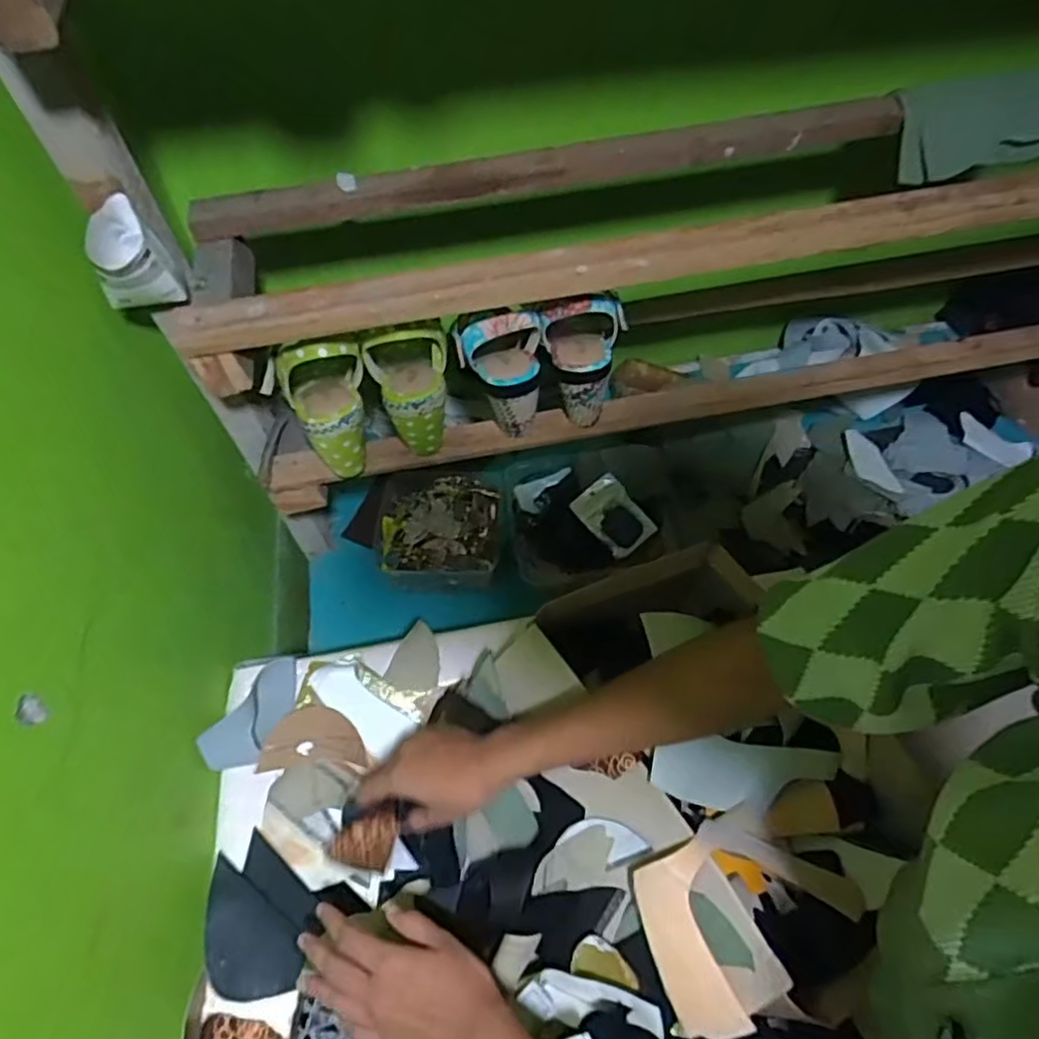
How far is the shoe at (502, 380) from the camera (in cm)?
67.2
